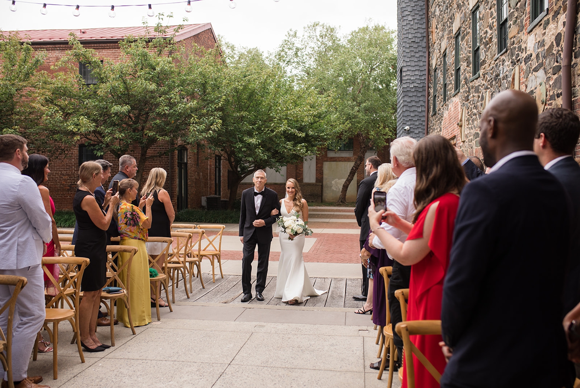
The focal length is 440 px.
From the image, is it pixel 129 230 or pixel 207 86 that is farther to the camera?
pixel 207 86

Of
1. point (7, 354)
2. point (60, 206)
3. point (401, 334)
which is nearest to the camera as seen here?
point (401, 334)

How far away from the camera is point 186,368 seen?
13.7 ft

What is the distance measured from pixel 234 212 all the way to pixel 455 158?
18.7 m

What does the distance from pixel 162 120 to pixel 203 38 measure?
8910 mm

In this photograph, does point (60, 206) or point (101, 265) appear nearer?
point (101, 265)

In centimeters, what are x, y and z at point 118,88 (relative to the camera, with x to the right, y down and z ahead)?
(-671, -414, 1714)

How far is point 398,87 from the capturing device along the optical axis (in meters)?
17.4

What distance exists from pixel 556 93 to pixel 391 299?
4.06 meters

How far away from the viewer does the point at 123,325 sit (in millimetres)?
5605

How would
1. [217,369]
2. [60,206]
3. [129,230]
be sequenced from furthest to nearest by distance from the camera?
[60,206] > [129,230] > [217,369]

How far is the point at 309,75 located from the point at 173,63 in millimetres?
13687

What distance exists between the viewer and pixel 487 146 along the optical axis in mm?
1803

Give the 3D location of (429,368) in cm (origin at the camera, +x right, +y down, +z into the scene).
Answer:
(72, 91, 228)

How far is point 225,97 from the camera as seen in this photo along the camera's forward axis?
1809cm

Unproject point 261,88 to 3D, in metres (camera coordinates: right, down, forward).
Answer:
(-1.30, -4.80, 19.88)

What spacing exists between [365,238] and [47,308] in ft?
13.1

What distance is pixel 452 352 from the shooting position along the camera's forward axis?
6.11 ft

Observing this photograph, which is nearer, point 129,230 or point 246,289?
point 129,230

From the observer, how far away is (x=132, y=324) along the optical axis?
5.23 metres

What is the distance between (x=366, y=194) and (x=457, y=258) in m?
4.63

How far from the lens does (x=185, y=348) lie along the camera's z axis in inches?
186

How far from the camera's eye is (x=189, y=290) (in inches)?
298
